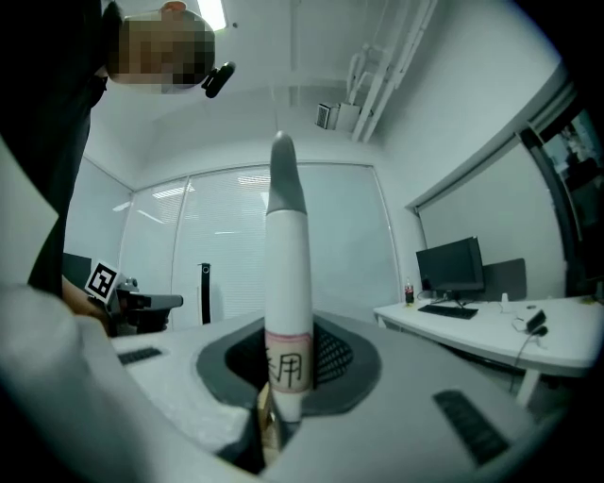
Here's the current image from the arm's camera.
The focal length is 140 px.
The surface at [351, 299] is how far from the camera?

Somewhere near 1.18 m.

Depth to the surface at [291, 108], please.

Somewhere near 1.74 m.

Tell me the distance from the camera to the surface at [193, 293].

I'd say 1.15 m.

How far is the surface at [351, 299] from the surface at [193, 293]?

approx 1.48 m

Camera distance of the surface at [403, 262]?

1.25 m or so.

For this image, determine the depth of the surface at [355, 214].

That's 1.37 m.

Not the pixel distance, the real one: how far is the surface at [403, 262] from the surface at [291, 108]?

Straight line: 2.62 m.

